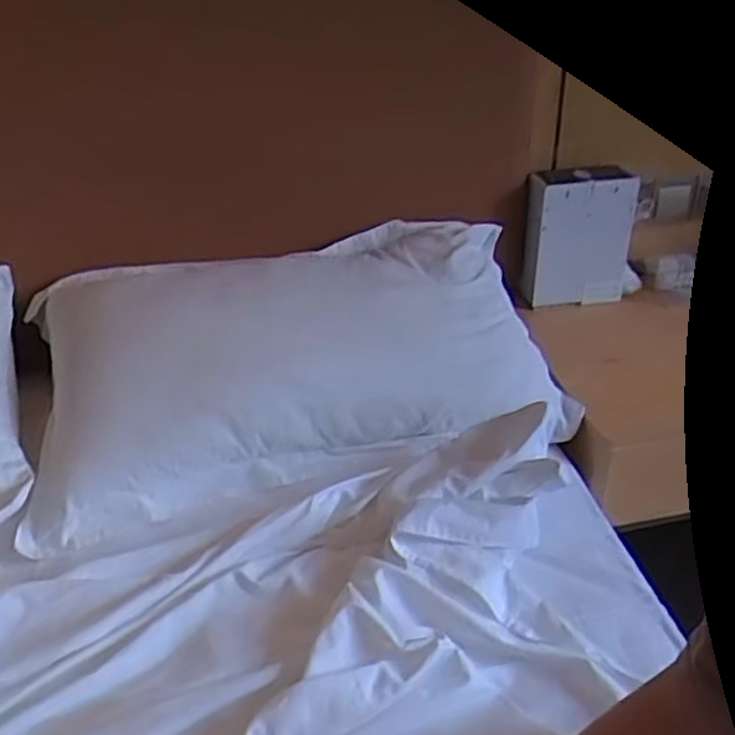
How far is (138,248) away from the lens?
117.0 cm

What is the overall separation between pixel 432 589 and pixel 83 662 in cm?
37.2

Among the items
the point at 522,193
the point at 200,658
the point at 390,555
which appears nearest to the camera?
the point at 200,658

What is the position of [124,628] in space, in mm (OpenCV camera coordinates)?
(-260, 280, 814)

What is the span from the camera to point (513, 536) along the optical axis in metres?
0.886

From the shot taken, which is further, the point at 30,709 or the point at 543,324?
the point at 543,324

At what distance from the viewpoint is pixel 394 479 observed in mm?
969

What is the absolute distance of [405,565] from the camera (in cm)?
83.8

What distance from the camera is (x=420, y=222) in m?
1.269

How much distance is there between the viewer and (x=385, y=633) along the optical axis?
76.7 cm

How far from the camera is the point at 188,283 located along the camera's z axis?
1214mm

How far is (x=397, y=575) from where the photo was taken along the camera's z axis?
82.7 cm

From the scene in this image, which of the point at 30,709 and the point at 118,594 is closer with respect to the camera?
the point at 30,709

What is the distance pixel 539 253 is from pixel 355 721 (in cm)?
87.9

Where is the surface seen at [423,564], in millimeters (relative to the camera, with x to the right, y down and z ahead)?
(63, 219, 845)

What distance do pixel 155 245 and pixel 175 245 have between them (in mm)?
34

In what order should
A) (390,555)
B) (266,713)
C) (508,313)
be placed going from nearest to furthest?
(266,713) < (390,555) < (508,313)

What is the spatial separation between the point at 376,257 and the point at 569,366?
42.8 centimetres

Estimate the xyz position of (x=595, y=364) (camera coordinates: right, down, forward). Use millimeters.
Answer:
(411, -6, 1371)

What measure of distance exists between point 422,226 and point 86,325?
573 mm

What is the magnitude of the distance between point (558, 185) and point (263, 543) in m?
0.763

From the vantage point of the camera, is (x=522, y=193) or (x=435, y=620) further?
(x=522, y=193)

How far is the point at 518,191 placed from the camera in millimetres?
1296
